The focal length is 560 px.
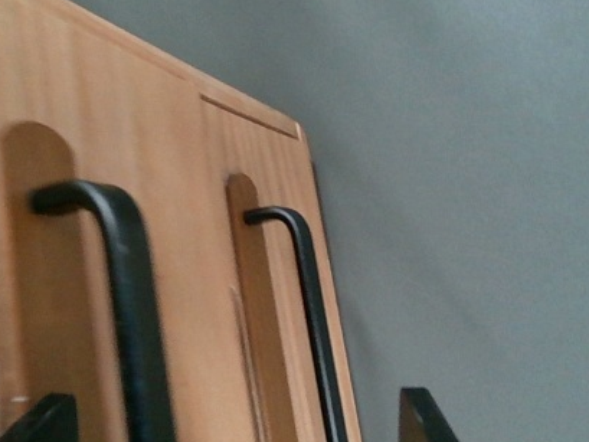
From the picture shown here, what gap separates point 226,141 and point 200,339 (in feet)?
0.374

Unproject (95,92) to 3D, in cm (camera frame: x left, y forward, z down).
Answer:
(8.0, 21.7, -5.2)

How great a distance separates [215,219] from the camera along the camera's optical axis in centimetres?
27.1

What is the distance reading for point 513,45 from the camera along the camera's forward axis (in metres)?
0.360

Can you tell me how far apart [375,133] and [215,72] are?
0.146 meters

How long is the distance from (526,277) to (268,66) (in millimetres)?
238

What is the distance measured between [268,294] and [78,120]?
0.139 meters

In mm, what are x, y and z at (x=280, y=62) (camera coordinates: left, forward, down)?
(11, 425, -122)

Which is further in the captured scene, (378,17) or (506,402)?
(378,17)

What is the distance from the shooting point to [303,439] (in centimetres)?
29.3

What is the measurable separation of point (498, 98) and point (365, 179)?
101 mm

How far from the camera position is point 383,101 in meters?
0.392

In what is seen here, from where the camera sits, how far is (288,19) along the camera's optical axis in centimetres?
42.3

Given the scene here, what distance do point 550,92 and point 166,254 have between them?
262 mm

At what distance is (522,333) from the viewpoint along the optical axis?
35.4 centimetres

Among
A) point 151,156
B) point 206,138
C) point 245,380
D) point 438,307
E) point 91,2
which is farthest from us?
point 91,2

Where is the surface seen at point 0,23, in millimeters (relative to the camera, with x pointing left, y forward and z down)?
(102, 185, -69)

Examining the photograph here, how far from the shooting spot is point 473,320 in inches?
14.37

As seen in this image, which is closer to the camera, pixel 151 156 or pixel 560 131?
pixel 151 156

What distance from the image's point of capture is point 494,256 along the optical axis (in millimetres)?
361

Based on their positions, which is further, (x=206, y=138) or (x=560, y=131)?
(x=560, y=131)

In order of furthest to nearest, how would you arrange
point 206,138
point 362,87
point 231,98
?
point 362,87 > point 231,98 > point 206,138

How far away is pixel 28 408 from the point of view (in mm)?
160
